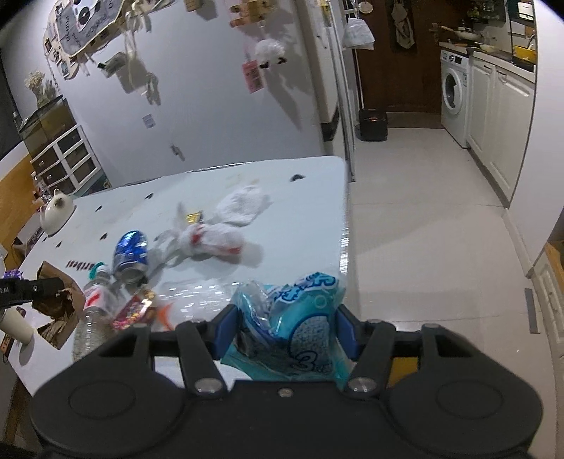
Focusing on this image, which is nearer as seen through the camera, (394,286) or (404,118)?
(394,286)

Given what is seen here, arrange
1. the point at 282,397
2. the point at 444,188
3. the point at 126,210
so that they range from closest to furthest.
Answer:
the point at 282,397 → the point at 126,210 → the point at 444,188

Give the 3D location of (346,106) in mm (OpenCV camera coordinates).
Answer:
(346, -824, 1386)

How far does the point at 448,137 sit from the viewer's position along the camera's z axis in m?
1.96

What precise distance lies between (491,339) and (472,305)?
18.5 cm

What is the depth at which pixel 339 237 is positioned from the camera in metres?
0.39

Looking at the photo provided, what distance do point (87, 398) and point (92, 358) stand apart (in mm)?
19

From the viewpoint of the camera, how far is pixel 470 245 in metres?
1.16

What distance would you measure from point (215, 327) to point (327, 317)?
5.1cm

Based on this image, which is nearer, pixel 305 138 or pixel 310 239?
pixel 310 239

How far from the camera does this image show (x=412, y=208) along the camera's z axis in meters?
1.44

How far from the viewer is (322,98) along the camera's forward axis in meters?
0.75

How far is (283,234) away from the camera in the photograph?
41.7cm

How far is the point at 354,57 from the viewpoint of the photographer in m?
1.93

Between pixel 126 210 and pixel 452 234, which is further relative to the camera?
pixel 452 234

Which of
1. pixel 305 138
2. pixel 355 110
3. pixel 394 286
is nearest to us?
pixel 305 138

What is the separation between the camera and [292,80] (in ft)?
2.27

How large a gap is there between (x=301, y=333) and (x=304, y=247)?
277 mm

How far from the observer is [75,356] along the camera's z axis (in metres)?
0.26

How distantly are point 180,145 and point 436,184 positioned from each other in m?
1.56

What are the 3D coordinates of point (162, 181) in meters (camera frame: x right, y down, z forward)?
(-0.367, -0.185, 0.687)

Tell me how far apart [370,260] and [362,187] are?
0.62 meters

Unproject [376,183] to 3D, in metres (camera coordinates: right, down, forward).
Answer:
(0.595, -0.417, 1.673)
